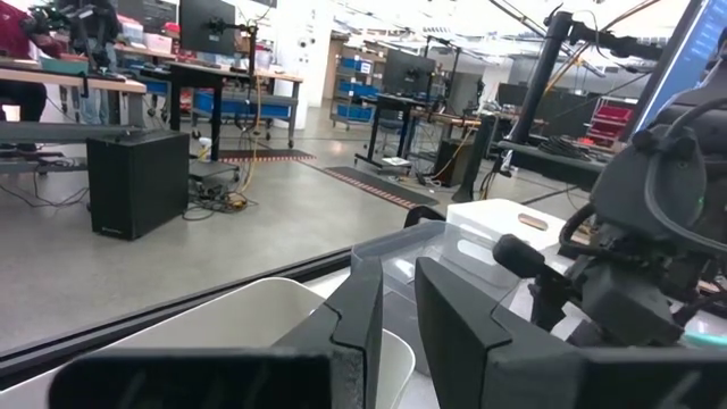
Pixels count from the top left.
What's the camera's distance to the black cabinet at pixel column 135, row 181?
2014 millimetres
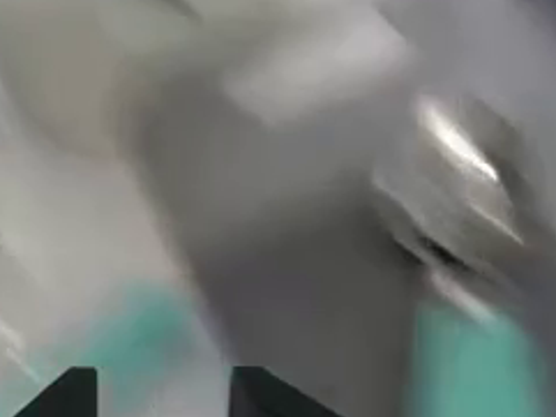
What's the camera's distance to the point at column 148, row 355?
255 millimetres
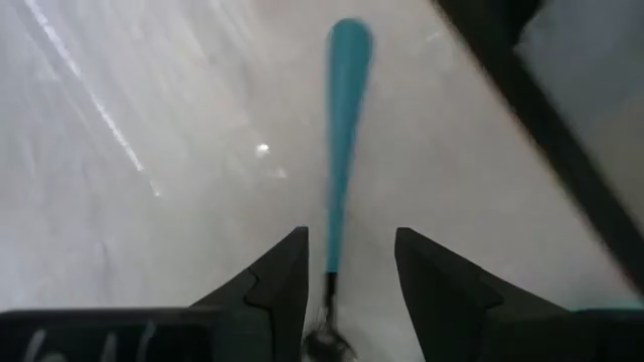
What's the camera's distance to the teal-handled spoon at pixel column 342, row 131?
132 millimetres
